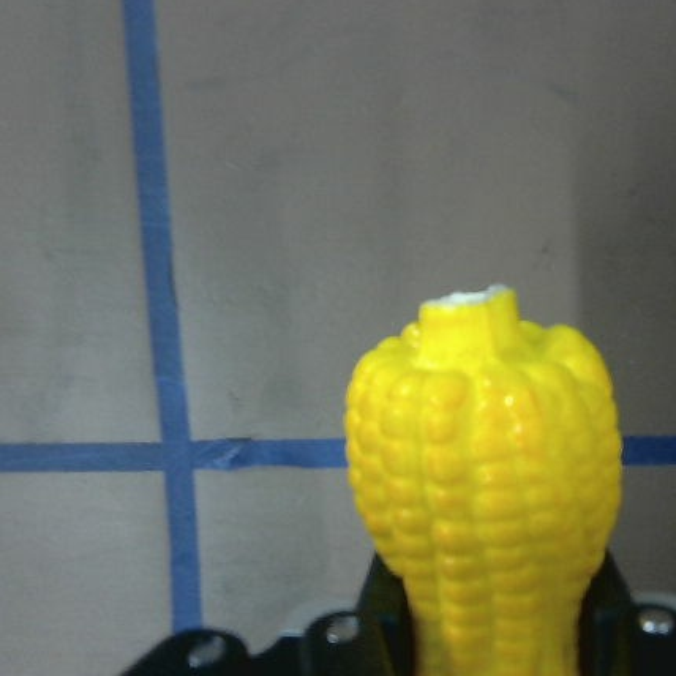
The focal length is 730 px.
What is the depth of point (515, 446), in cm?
11.8
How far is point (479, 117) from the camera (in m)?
0.226
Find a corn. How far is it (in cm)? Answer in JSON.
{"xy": [482, 416], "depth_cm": 11.8}
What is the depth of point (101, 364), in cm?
24.1
